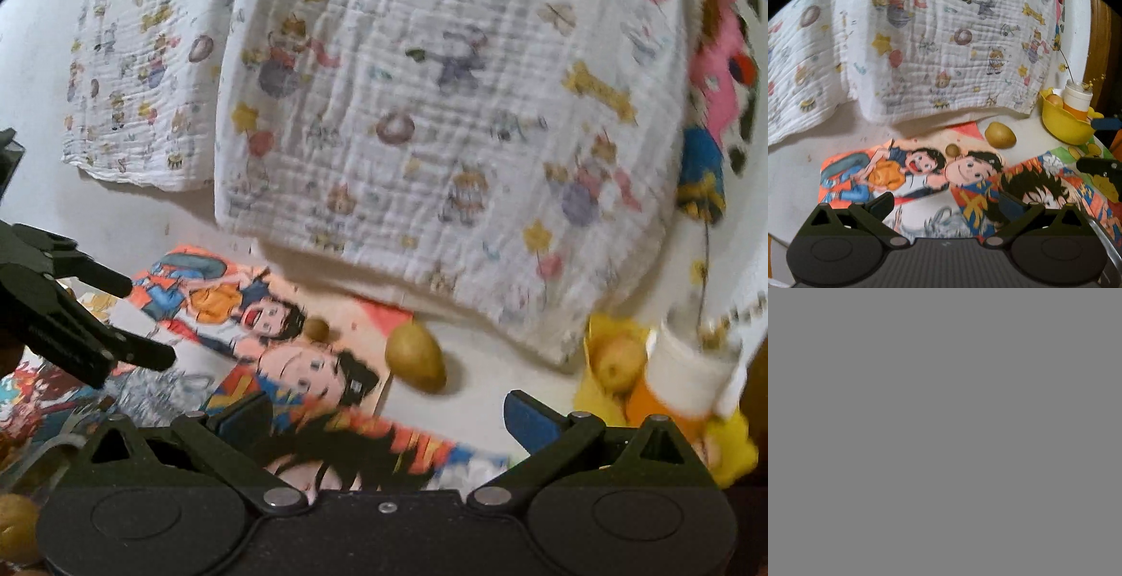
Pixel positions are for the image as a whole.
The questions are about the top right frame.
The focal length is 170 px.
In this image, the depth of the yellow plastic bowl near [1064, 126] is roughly thirty-three centimetres.
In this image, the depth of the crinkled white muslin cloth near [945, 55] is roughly twenty-five centimetres.
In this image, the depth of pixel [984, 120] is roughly forty-one centimetres.
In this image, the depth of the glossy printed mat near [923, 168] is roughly thirty-one centimetres.
